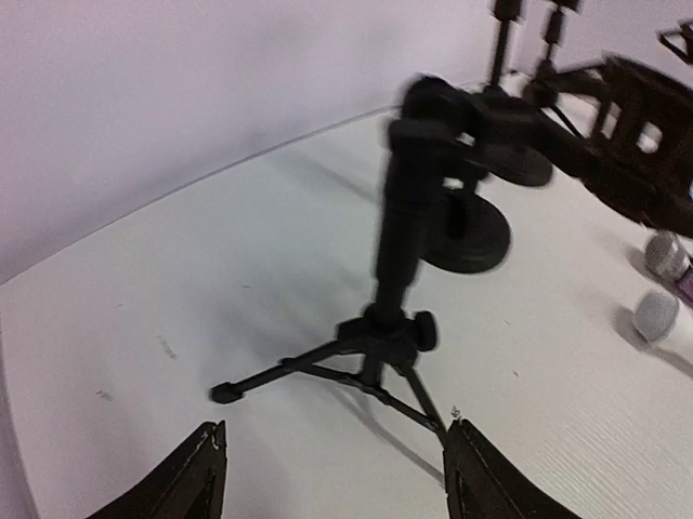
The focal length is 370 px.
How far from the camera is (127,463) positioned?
19.0 cm

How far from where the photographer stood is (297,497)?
0.612 ft

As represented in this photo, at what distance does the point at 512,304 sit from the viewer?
0.290 m

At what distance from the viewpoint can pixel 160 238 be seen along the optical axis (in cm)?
34.0

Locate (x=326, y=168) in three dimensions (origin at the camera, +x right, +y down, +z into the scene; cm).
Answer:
(-1.2, -10.0, 42.7)

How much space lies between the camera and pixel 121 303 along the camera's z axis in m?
0.282

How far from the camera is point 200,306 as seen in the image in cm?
28.5

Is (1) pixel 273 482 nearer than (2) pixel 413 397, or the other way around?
(1) pixel 273 482

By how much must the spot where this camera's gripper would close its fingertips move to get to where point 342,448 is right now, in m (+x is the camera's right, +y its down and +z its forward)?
(0.004, 0.070, 0.117)

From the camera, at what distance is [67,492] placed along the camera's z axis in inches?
6.58

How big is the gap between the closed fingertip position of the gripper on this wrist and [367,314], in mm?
87

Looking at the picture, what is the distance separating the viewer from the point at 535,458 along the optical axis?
197 mm

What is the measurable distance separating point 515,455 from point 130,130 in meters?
0.452

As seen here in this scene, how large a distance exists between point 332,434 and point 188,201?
285 mm

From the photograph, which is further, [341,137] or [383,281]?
[341,137]

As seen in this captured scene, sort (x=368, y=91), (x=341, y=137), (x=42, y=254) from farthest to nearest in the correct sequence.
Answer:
(x=368, y=91), (x=341, y=137), (x=42, y=254)

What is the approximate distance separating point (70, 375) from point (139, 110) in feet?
0.879

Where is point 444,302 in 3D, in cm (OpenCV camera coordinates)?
(8.8, 4.0, 29.2)

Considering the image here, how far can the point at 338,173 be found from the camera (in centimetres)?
41.8

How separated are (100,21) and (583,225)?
55.5 cm

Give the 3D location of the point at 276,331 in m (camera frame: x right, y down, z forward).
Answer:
(-0.045, 0.059, 0.271)

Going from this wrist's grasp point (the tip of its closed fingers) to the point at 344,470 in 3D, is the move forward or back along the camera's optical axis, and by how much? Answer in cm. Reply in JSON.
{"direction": "forward", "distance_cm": 10.6}

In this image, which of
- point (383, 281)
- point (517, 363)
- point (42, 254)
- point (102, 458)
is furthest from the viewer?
point (42, 254)

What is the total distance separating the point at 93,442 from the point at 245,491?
116 millimetres

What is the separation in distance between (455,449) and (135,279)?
1.004 ft

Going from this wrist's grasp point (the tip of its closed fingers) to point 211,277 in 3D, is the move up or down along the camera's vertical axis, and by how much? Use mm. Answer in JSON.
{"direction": "up", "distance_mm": 32}

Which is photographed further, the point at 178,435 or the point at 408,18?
the point at 408,18
